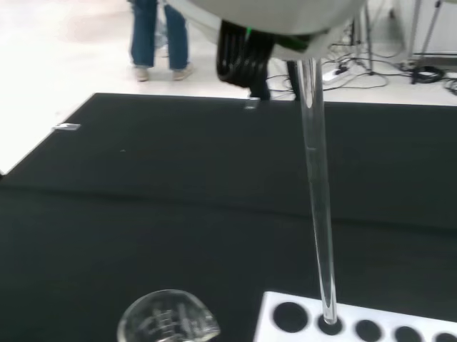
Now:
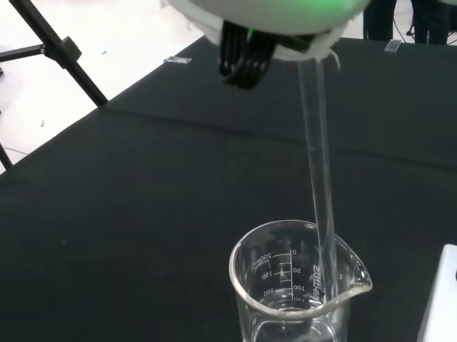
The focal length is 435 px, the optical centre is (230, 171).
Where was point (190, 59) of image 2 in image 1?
[79, 125]
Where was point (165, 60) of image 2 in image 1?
[53, 128]
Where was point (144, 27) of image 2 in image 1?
[26, 62]
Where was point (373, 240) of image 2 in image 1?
[237, 281]
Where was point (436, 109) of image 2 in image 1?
[283, 161]
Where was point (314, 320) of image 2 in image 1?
out of view
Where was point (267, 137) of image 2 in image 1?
[153, 200]
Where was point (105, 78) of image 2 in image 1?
out of view
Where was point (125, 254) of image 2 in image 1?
[37, 327]
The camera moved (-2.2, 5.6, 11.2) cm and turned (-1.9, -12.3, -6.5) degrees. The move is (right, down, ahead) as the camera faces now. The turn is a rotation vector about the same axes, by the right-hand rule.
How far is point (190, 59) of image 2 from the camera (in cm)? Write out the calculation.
Same point in image 1: (79, 125)
Lens distortion: small
Without the rotation = (79, 125) rotated by (1.9, 12.3, 6.5) degrees = (184, 102)
Parallax in y = 102 − 59 = 43 px
Pixels from centre = 102 − 171 = -69 px
Depth = (focal length × move down − pixels from centre × move ahead) ÷ parallax = (435 × 5.6 − (-69) × 11.2) ÷ 43 = (2436 − (-772.8)) ÷ 43 = 3208.8 ÷ 43 = 74.6 cm
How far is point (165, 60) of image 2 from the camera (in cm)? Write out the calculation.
Same point in image 1: (53, 128)
Lens distortion: small
Without the rotation = (53, 128) rotated by (1.9, 12.3, 6.5) degrees = (160, 103)
Parallax in y = 103 − 60 = 43 px
Pixels from centre = 103 − 171 = -68 px
Depth = (focal length × move down − pixels from centre × move ahead) ÷ parallax = (435 × 5.6 − (-68) × 11.2) ÷ 43 = (2436 − (-761.6)) ÷ 43 = 3197.6 ÷ 43 = 74.4 cm
